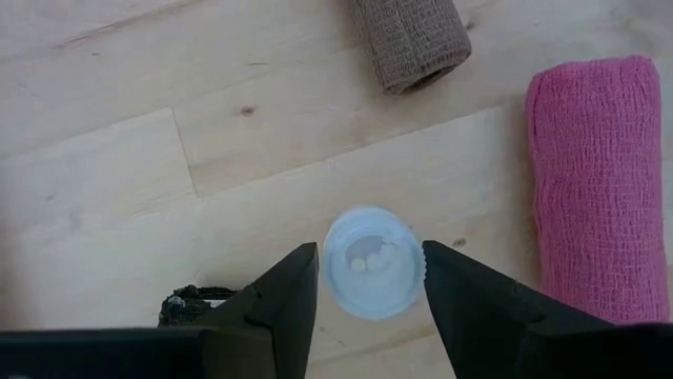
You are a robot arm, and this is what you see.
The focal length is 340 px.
Query: Which lies nearer to the arm's fingertips, the small white bottle at <370, 261> or the pink roll at <597, 180>?
Result: The small white bottle
